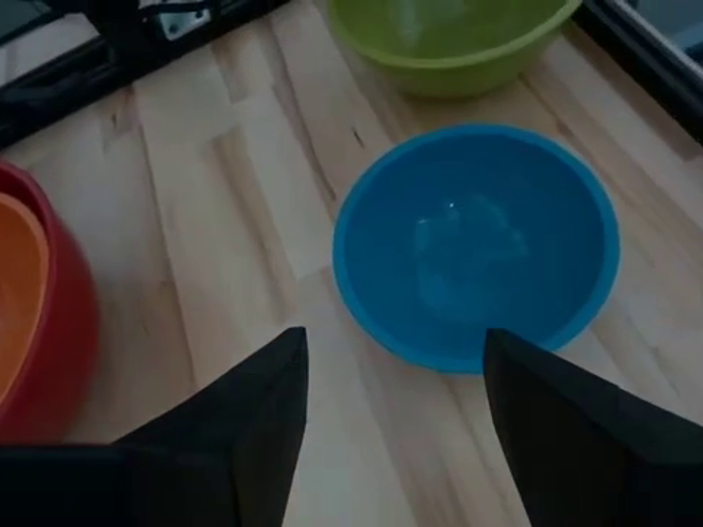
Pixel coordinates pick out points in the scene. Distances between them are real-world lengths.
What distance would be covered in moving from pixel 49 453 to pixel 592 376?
3.06 inches

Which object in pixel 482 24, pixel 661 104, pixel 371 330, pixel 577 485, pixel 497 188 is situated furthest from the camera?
pixel 482 24

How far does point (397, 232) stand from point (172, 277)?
0.197m

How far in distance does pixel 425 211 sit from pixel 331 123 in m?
0.147

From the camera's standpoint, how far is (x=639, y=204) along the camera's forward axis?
12.60 inches

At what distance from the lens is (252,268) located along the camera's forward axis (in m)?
0.375

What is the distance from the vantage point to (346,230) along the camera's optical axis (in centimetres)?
29.0

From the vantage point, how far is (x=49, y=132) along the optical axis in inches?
20.27

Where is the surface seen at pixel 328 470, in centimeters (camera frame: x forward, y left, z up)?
(29.7, 1.4, -13.1)

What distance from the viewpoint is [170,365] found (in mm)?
356

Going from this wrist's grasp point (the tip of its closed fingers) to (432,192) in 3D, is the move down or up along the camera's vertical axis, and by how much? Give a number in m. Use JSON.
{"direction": "up", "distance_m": 0.067}

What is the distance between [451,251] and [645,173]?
0.146 metres

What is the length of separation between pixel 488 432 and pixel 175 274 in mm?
269

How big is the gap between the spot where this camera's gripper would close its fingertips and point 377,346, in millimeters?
218

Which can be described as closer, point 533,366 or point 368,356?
point 533,366

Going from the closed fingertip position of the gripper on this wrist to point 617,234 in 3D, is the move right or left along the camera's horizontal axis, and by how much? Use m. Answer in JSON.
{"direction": "right", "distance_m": 0.131}

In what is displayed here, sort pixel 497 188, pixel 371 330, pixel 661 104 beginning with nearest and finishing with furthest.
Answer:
pixel 371 330 < pixel 497 188 < pixel 661 104

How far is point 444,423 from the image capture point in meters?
0.292

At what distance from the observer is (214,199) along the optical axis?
0.415m

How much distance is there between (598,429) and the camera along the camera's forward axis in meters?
0.063

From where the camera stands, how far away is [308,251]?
1.210 ft

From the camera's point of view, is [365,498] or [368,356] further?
[368,356]

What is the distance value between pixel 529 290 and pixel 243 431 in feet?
0.868

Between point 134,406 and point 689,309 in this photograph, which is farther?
point 134,406

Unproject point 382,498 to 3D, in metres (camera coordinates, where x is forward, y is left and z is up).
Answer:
(0.283, -0.019, -0.141)

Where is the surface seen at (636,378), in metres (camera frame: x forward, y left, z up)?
(0.277, -0.168, -0.068)

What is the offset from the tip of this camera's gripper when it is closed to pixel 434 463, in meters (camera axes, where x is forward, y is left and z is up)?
(0.175, -0.040, -0.102)
